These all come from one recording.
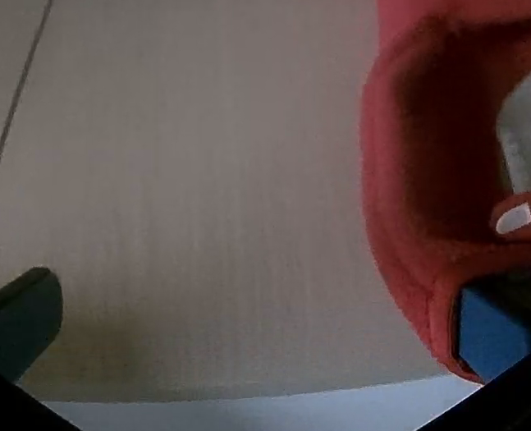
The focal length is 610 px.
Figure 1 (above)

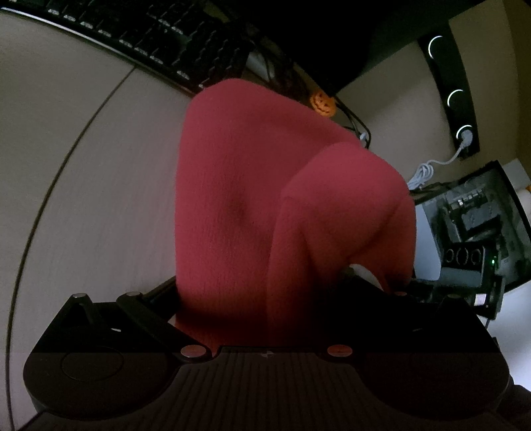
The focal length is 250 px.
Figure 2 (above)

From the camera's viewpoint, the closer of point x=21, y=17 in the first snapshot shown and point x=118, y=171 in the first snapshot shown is point x=118, y=171 in the first snapshot shown.
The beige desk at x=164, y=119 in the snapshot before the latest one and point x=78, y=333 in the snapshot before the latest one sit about 13.0 cm from each other.
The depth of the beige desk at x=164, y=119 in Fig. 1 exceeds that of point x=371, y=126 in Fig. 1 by 5.1 cm.
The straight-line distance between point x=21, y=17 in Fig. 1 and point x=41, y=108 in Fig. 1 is 10.6 cm.
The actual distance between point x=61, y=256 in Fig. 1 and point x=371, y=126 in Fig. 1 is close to 14.9 cm.
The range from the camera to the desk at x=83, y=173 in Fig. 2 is 11.9 cm.
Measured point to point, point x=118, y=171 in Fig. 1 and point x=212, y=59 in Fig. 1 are 10.0 cm apart.
